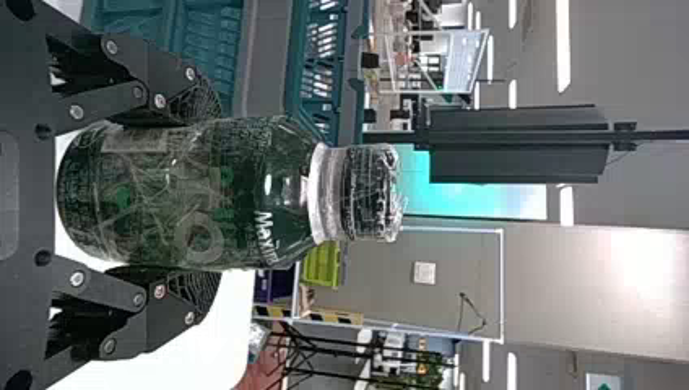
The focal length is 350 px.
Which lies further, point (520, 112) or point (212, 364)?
point (520, 112)

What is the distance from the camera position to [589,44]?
3622 mm

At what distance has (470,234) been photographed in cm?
212.5

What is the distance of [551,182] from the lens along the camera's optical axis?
1.526 m

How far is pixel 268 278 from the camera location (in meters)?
1.787

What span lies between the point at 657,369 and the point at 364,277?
191.0 centimetres

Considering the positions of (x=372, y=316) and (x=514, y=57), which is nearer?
(x=372, y=316)

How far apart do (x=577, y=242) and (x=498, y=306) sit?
577 mm

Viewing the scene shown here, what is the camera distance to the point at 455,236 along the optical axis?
2141 mm

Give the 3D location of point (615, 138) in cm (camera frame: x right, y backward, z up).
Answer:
(102.0, -134.4, 21.0)

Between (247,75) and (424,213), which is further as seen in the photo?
(424,213)

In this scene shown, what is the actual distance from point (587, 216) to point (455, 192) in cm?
180.4

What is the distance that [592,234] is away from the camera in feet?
6.506

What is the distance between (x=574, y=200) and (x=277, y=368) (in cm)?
319.0

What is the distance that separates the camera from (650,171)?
99.66 inches

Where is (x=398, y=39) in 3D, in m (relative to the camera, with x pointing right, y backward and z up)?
(0.318, -2.278, 0.996)

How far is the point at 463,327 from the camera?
2060 millimetres
